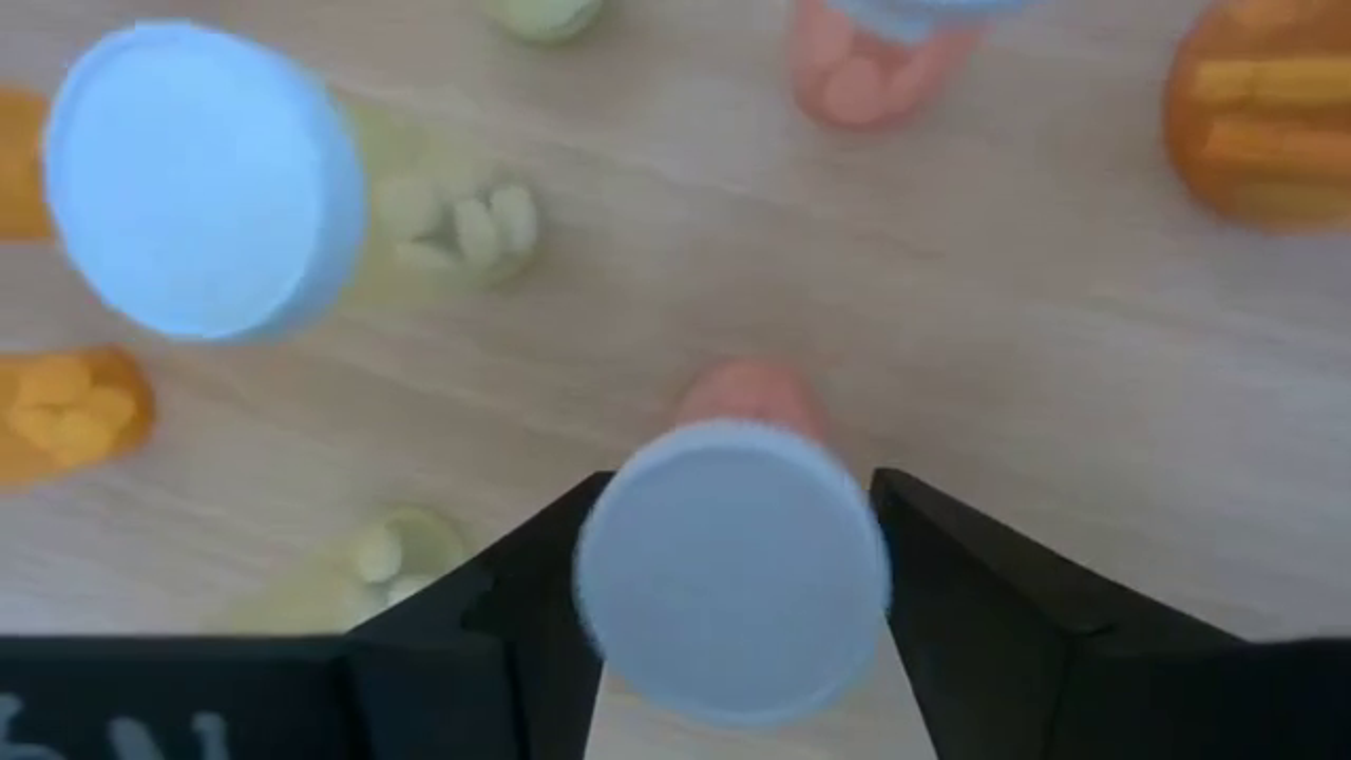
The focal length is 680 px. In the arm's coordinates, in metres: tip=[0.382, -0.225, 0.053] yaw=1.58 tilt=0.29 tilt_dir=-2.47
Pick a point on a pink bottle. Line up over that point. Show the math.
Pink bottle: at (733, 568)
Spot straight below the gripper: (748, 500)
Gap right in the picture ≈ 0.001 m
Gap up in the picture ≈ 0.006 m (as if seen from straight overhead; perspective puts the point's pixel below the landing spot)
Picture right, in the arm's axes = (cos(yaw), sin(yaw)) = (cos(1.58), sin(1.58)) = (-0.009, 1.000)
Picture up, in the arm's axes = (-sin(yaw), cos(yaw)) = (-1.000, -0.009)
Move = gap right · picture right + gap up · picture up = 0.001 · (-0.009, 1.000) + 0.006 · (-1.000, -0.009) = (-0.006, 0.001) m
New position = tip + move = (0.382, -0.225) + (-0.006, 0.001) = (0.376, -0.224) m
Length of the move = √((-0.006)² + 0.001²) = 0.006 m
Lined up before moving (within 0.02 m)? 0.006 < 0.02, so yes
